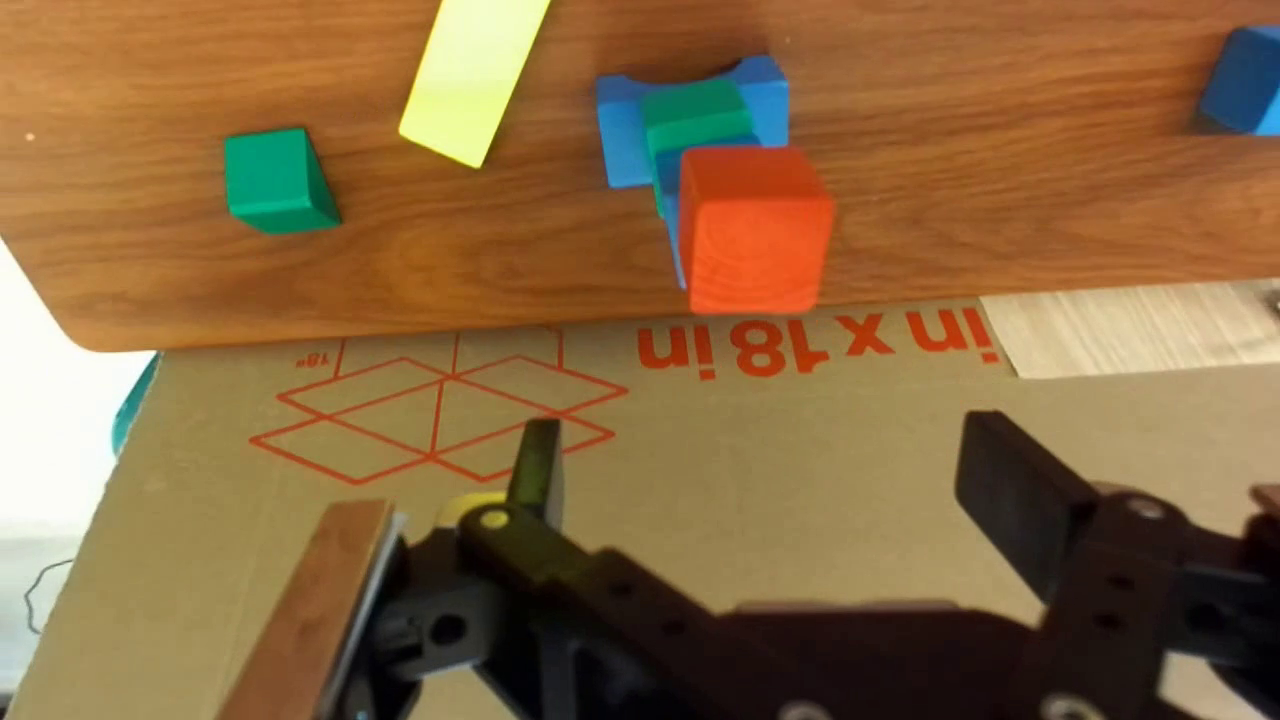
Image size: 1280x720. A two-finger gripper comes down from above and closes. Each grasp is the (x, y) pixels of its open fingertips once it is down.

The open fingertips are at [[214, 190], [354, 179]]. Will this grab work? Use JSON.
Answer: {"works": true}

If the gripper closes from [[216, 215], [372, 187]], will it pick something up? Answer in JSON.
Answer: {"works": true}

